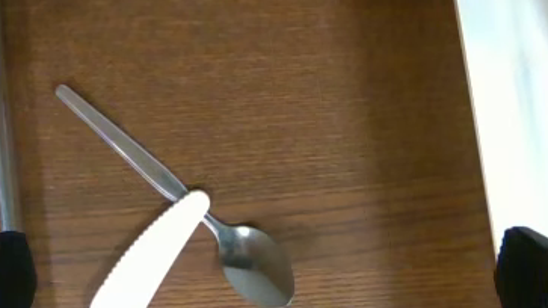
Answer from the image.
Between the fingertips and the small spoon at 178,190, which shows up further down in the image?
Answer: The fingertips
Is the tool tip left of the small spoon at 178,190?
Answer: No
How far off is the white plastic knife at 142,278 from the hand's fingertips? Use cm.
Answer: 14.5
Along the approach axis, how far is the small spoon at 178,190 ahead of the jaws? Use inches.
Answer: 4.3
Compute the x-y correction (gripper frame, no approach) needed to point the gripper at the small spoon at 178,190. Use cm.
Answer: 4.1 to the left; 7.1 down
